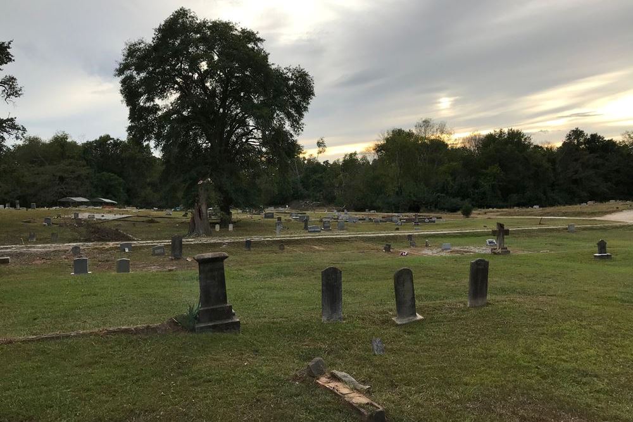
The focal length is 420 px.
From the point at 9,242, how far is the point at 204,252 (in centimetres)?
1322

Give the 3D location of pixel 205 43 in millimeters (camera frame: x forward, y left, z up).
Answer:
(31484, 8270, 12488)

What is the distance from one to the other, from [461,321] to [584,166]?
83.2 m

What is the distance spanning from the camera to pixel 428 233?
29250mm

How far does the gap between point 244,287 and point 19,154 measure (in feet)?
278

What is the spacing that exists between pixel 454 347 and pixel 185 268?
1236 centimetres

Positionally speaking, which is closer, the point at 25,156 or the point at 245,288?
the point at 245,288

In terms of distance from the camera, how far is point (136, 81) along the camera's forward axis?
103ft

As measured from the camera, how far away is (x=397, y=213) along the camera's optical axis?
209 feet

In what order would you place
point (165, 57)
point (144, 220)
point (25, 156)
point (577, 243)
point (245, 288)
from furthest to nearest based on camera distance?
1. point (25, 156)
2. point (144, 220)
3. point (165, 57)
4. point (577, 243)
5. point (245, 288)

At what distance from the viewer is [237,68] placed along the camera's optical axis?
3177 cm

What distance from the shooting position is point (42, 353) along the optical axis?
5.54m

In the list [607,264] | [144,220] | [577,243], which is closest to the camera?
[607,264]

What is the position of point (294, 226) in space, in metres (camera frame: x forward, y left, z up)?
(37.88, 2.01, -1.42)

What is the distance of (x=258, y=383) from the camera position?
15.6 ft

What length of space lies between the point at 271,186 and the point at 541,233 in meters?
24.2

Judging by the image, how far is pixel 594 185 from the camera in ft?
240

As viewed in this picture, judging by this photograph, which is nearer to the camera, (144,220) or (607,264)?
(607,264)

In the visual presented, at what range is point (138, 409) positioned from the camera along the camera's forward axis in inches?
166

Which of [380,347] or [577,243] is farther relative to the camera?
[577,243]

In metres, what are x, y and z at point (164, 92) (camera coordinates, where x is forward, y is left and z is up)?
(32.44, 11.63, 9.13)

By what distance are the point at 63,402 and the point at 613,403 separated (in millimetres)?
5720

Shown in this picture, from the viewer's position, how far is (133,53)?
1252 inches
